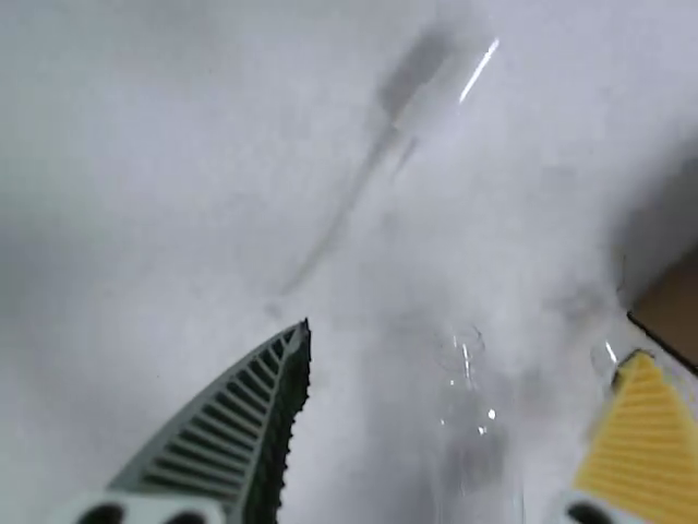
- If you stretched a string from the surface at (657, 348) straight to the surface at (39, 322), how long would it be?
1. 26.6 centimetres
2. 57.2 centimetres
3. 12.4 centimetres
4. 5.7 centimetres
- 1
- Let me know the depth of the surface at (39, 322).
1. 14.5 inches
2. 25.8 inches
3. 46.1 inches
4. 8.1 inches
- 4
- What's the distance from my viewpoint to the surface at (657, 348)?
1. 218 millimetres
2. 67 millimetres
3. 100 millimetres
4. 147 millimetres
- 1
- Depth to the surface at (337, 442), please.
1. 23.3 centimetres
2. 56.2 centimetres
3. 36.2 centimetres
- 1
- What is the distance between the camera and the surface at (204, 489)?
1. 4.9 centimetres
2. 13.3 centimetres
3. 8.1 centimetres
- 3
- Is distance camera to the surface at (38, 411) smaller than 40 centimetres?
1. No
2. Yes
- 2
